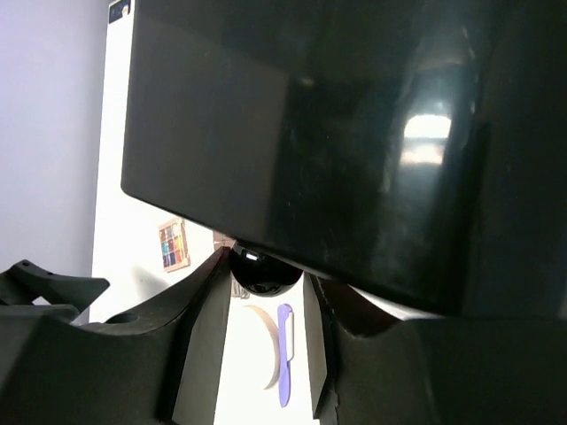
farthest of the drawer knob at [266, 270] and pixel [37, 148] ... Pixel [37, 148]
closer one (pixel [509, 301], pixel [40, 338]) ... Pixel [40, 338]
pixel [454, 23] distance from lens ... 6.2 cm
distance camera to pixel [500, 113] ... 6.0 cm
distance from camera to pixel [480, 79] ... 6.0 cm
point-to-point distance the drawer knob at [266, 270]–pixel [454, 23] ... 9.7 cm
